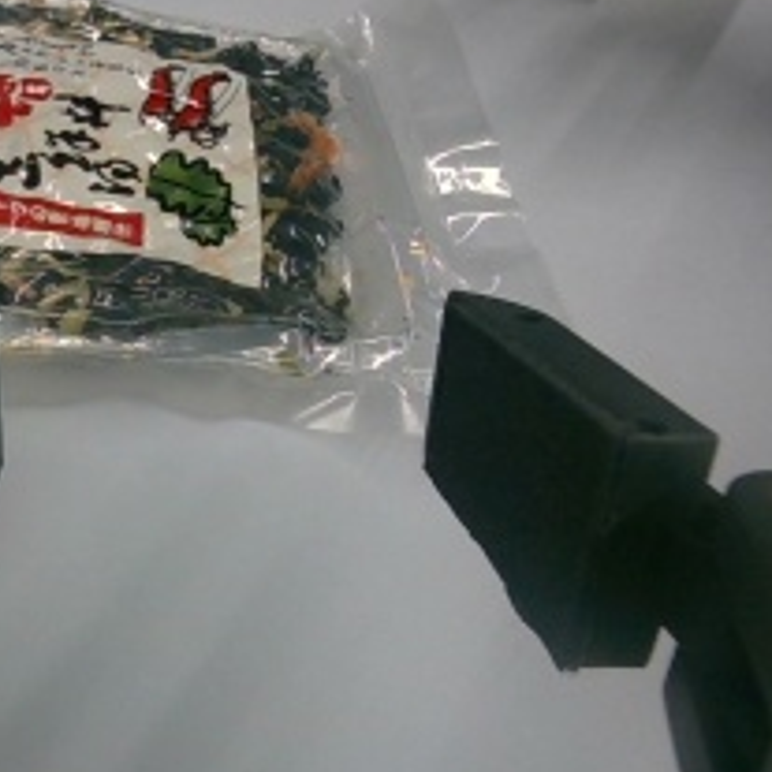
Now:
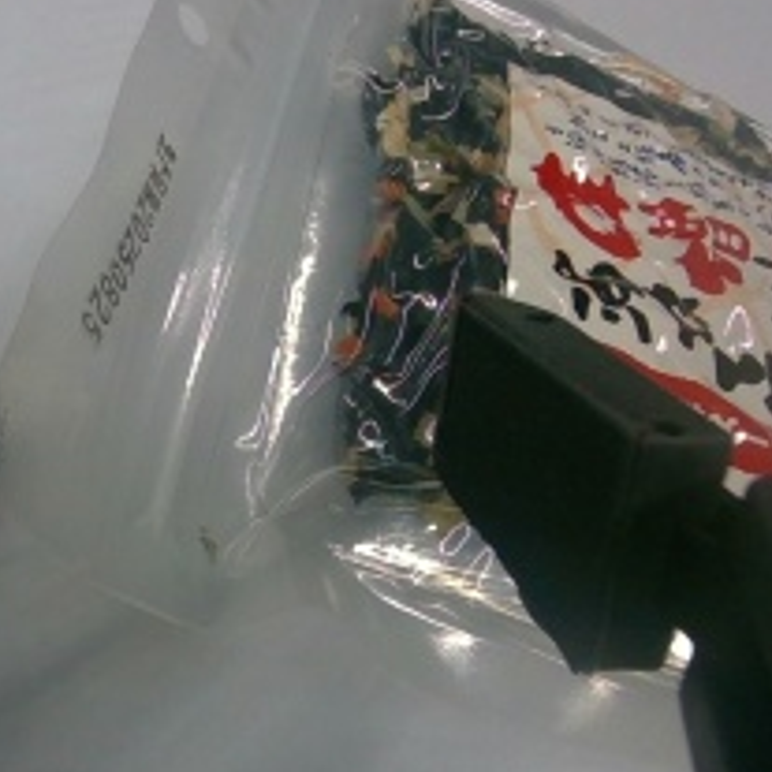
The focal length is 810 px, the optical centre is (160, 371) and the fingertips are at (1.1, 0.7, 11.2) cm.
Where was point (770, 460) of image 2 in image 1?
[9, 217]
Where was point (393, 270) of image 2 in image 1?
out of view
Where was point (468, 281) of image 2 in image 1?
out of view
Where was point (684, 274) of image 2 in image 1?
out of view
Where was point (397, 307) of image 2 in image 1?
out of view
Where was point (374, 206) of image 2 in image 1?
out of view
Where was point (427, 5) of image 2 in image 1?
out of view
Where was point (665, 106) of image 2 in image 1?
[21, 10]
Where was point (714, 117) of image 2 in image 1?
[66, 6]
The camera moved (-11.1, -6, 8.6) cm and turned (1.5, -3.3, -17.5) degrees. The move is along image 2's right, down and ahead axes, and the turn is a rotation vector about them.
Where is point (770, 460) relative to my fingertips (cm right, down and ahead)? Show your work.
Match in image 1: (9, 217)
Lens distortion: small
With the camera's turn undone = (9, 217) rotated by (-1.5, 3.3, 17.5) degrees = (106, 209)
Shift in x = 106 − 770 = -664 px
Pixels from centre = 106 − 160 = -54 px
Depth = (focal length × move right − pixels from centre × move ahead) / shift = (810 × (-11.1) − (-54) × 8.6) / (-664) = (-8991 − (-464.4)) / (-664) = -8526.6 / (-664) = 12.8 cm
Right of the camera ≈ 9.8 cm
Down from the camera ≈ 1.4 cm
Offset = (right, down, depth) − fingertips = (9.8, 1.4, 12.8) − (1.1, 0.7, 11.2) = (8.7, 0.7, 1.6) cm
Between the fingers? no
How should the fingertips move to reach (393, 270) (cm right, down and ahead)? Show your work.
Match in image 1: out of view, so can't triangulate
Depth ≈ 12.4 cm
Right of the camera = (x − centre x) × depth / focal length = (393 − 160) × 12.4 / 810 = 3.6 cm
Down from the camera = (y − centre y) × depth / focal length = (270 − 371) × 12.4 / 810 = -1.5 cm
Offset = (right, down, depth) − fingertips = (3.6, -1.5, 12.4) − (1.1, 0.7, 11.2) = (2.5, -2.2, 1.2) cm
Between the fingers? no
